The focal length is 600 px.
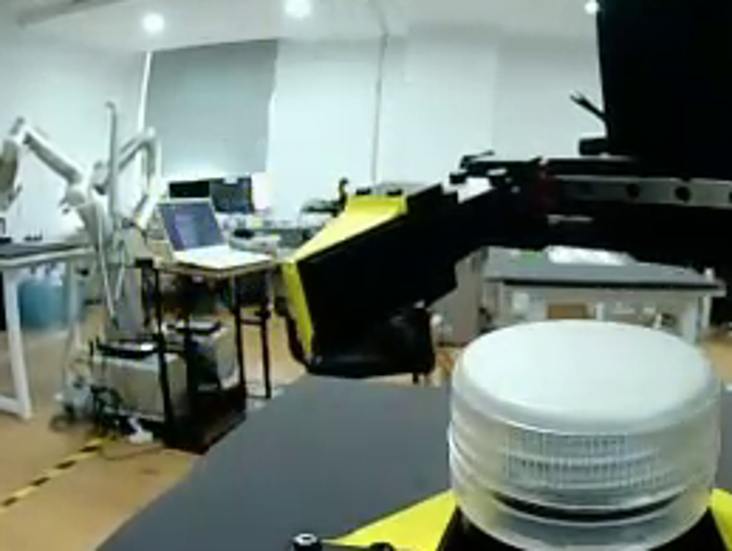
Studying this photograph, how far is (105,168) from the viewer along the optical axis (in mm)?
2685

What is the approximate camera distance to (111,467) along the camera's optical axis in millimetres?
2104

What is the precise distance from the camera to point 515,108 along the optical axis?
3.923 metres

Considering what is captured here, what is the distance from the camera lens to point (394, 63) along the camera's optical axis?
13.542ft

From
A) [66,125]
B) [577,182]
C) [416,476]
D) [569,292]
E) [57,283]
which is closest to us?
[577,182]

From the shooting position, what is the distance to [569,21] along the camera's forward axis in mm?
3586

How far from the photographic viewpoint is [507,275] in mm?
1642

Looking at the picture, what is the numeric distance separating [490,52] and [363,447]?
384.4 centimetres

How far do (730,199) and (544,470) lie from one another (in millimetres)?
117

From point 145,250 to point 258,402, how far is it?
32.67 inches

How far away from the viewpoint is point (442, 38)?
13.038 feet

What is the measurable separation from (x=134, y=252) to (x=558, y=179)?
2553mm

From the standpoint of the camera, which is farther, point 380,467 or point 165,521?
point 380,467

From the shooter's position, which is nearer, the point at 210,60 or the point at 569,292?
the point at 569,292

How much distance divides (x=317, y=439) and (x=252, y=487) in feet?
0.359

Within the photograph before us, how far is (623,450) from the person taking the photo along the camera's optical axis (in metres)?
0.067

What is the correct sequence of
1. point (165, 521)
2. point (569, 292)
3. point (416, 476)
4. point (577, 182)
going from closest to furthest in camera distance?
point (577, 182) < point (165, 521) < point (416, 476) < point (569, 292)

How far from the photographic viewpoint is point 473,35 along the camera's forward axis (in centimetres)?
391.3

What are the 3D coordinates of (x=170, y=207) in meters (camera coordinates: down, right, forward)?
(-0.243, -0.759, 2.201)

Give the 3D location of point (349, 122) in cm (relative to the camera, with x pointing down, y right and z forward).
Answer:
(-107.8, -15.5, 423.7)

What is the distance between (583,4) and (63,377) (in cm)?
360.9

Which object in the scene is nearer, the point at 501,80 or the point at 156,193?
the point at 156,193

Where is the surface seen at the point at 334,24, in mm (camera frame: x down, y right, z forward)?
(-1746, -309, 4010)
